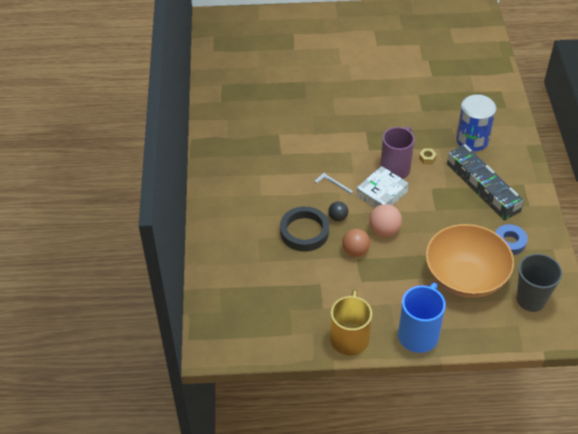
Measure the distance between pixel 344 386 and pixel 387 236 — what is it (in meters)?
0.930

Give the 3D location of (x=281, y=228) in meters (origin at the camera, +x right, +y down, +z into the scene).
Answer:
(-0.016, 0.023, 1.951)

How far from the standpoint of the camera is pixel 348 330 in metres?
1.717

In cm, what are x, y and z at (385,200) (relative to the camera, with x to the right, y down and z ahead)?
(20.1, -3.5, 199.0)

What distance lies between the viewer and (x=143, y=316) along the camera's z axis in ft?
9.579

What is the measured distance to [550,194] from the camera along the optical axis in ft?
6.674

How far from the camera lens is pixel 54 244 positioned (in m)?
3.107

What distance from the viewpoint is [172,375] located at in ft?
5.687

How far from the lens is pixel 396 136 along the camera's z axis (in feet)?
6.741

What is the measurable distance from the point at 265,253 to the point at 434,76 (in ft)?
2.188

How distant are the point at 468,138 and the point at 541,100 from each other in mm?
1556

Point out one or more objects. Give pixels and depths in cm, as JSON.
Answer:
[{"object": "nut", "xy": [428, 154], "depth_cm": 210.7}, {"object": "mug", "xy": [397, 151], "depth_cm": 199.7}]

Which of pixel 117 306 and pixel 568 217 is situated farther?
pixel 568 217

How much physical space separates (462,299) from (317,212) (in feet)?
1.143

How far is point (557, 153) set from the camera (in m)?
3.350

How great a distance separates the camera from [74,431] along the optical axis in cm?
267.1

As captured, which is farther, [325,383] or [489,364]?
[325,383]

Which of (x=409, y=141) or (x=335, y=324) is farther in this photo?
(x=409, y=141)
